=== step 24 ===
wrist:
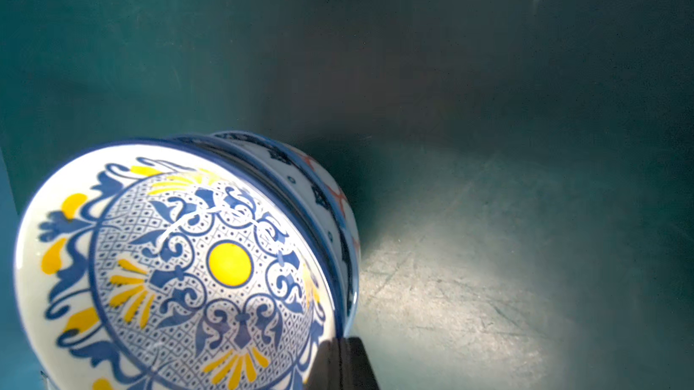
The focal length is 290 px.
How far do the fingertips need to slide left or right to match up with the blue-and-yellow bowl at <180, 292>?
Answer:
8.2 centimetres to the left.
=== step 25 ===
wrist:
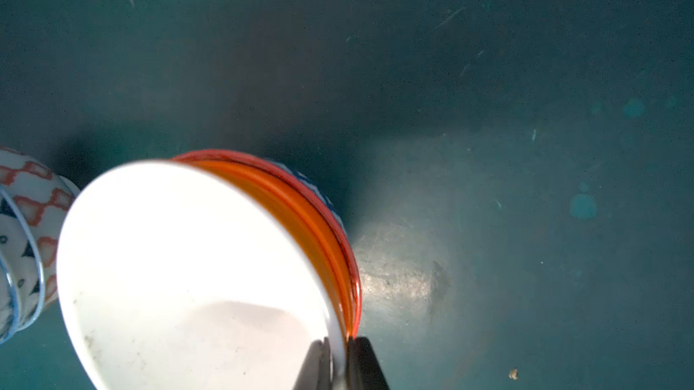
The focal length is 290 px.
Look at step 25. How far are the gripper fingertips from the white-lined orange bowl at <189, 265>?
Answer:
7.7 centimetres.
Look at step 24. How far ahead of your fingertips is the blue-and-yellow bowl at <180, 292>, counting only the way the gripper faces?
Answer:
4.8 centimetres.
